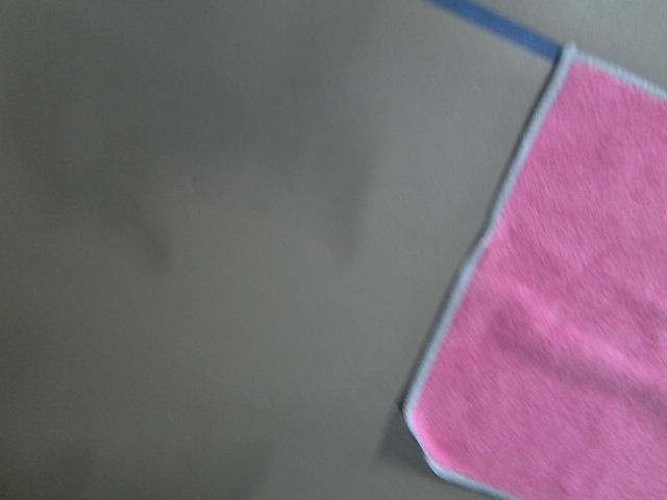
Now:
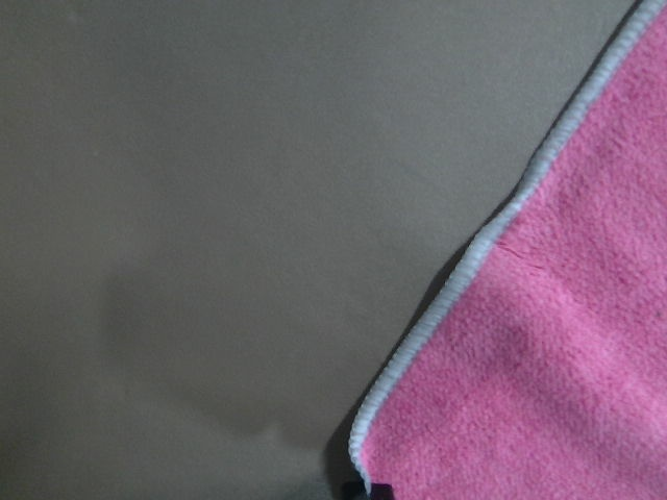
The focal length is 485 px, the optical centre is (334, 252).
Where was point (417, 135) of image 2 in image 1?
[417, 212]
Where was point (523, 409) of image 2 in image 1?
[510, 360]
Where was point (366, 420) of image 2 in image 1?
[418, 387]
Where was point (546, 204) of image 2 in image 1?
[503, 237]
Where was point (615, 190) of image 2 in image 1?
[542, 219]
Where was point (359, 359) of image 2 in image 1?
[407, 352]
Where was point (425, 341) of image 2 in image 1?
[445, 333]
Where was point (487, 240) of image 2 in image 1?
[470, 265]
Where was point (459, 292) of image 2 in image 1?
[459, 300]
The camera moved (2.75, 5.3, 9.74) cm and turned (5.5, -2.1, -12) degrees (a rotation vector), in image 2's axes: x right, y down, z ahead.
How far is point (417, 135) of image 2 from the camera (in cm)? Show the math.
In image 1: (417, 212)
Lens distortion: small
Without the rotation = (417, 212) rotated by (-5.5, 2.1, 12) degrees = (437, 278)
Shift in y = 278 − 135 = 143 px
Pixels from centre = 278 − 252 = 26 px
Depth = (focal length × move down − pixels from centre × move ahead) / shift = (485 × 5.3 − 26 × 9.74) / 143 = (2570.5 − 253.24) / 143 = 2317.26 / 143 = 16.2 cm
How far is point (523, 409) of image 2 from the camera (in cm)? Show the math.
In image 1: (510, 360)
Lens distortion: small
Without the rotation = (510, 360) rotated by (-5.5, 2.1, 12) degrees = (503, 450)
Shift in y = 450 − 409 = 41 px
Pixels from centre = 450 − 252 = 198 px
Depth = (focal length × move down − pixels from centre × move ahead) / shift = (485 × 5.3 − 198 × 9.74) / 41 = (2570.5 − 1928.52) / 41 = 641.98 / 41 = 15.7 cm
